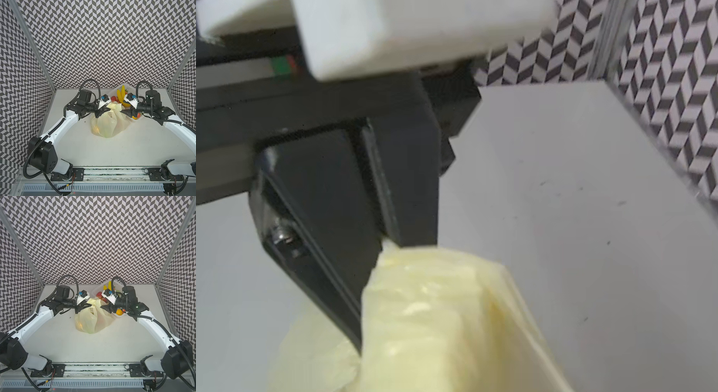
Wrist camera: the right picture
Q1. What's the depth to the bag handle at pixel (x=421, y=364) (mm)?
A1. about 84 millimetres

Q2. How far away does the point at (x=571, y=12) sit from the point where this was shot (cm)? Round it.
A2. about 77 centimetres

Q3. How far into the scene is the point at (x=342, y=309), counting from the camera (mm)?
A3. about 143 millimetres

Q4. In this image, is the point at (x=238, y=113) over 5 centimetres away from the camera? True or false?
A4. true

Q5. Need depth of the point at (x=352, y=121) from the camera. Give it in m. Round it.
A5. about 0.13 metres

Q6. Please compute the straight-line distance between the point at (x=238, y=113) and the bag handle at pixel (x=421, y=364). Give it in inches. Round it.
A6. about 3 inches

